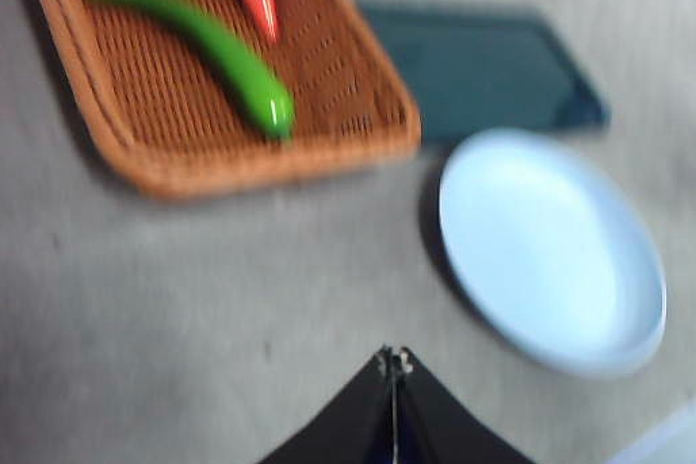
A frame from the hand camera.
Query: Fill the blank with left or right so the sentence is incorrect for the camera view: 'The gripper is not to the ___ of the green pepper at (210, 46).'
A: left
B: right
Result: B: right
Query: The green pepper at (210, 46) would linger in the frame longest under a pan in which direction, left or right?
A: left
B: right
Result: A: left
